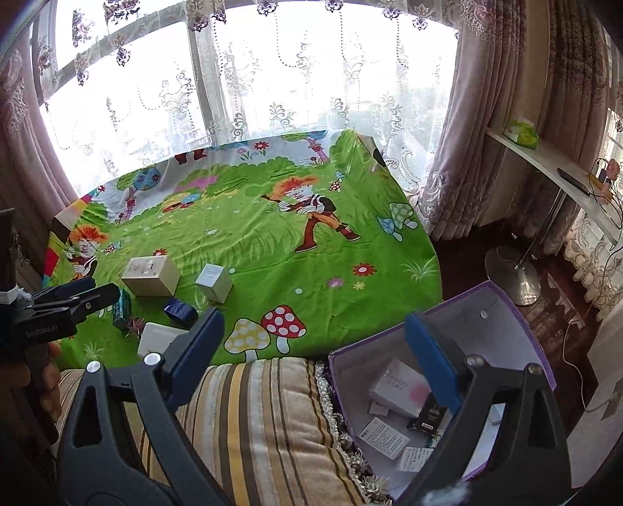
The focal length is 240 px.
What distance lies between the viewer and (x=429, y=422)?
245 mm

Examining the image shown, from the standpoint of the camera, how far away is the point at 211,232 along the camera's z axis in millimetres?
460

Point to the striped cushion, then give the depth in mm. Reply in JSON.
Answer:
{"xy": [249, 420], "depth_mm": 161}

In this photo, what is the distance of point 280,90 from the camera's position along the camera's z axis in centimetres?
64.1

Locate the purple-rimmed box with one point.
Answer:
(518, 331)

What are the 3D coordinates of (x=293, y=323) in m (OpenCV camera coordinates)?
(-0.029, 0.111, 0.314)

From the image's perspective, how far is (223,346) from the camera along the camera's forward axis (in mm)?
289

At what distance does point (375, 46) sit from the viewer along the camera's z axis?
1.903ft

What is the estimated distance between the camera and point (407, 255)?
379 mm

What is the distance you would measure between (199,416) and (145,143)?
0.838 m

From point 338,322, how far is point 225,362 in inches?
6.42

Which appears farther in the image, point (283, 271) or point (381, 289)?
point (283, 271)

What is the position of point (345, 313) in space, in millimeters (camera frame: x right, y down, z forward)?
(42, 98, 320)

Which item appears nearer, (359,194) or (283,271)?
(283,271)

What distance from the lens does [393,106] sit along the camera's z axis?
755 mm

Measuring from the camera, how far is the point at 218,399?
0.181 meters

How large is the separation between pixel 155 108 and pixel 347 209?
695mm

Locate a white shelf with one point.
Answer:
[553, 167]

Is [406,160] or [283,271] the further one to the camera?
[406,160]

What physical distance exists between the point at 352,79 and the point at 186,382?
85.8cm
